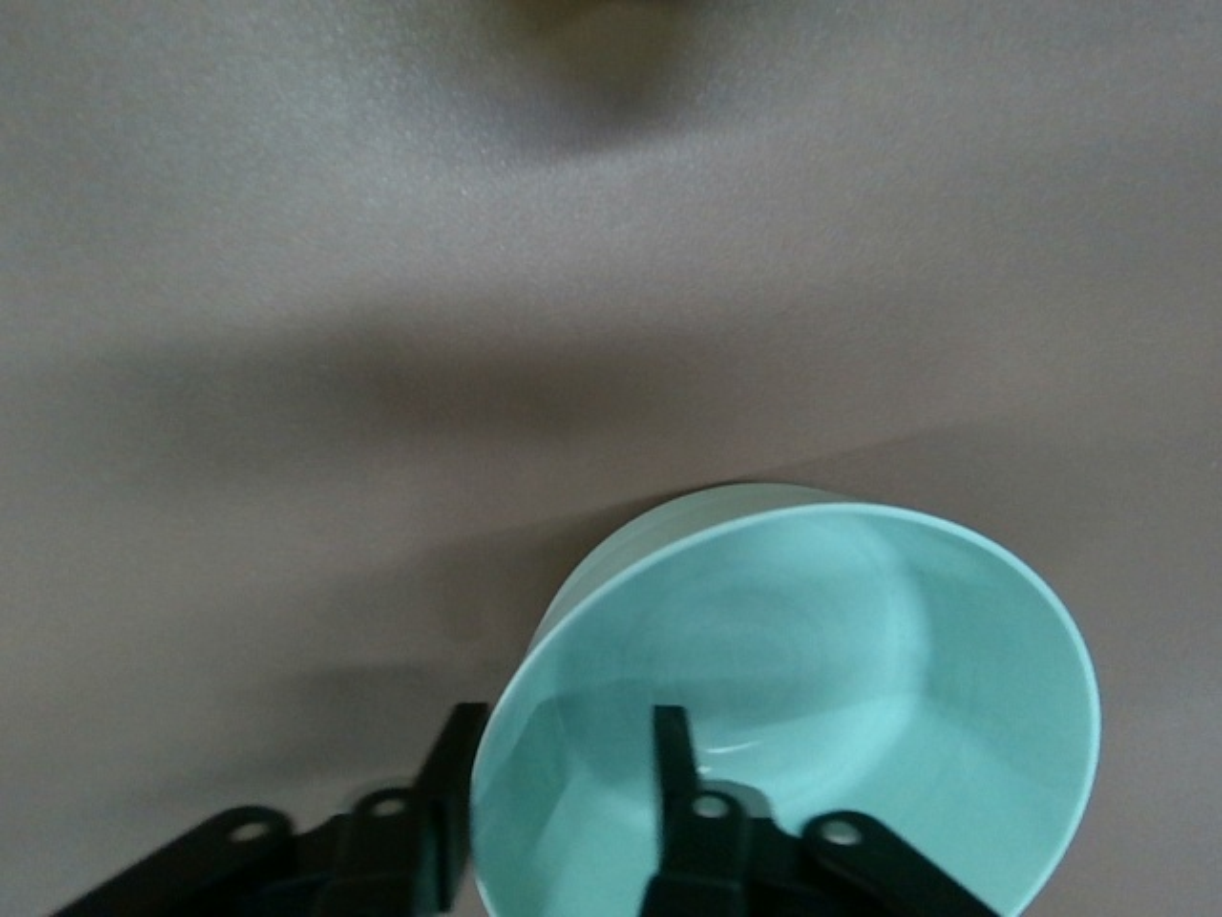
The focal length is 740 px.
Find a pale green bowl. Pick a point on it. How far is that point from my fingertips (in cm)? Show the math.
Where the fingertips would meet: pixel (570, 746), depth ≈ 16.4 cm
Pale green bowl: pixel (863, 658), depth ≈ 17.9 cm
Forward = object depth - fingertip depth = 17.9 - 16.4 = 1.5 cm
Right of the fingertips ≈ 7.0 cm
Down from the fingertips ≈ -1.6 cm
Distance = √(forward² + right² + down²) = √(1.5² + 7.0² + (-1.6)²) = 7.3 cm
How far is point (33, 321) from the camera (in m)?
0.134
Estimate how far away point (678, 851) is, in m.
0.103
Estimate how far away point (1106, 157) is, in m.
0.149
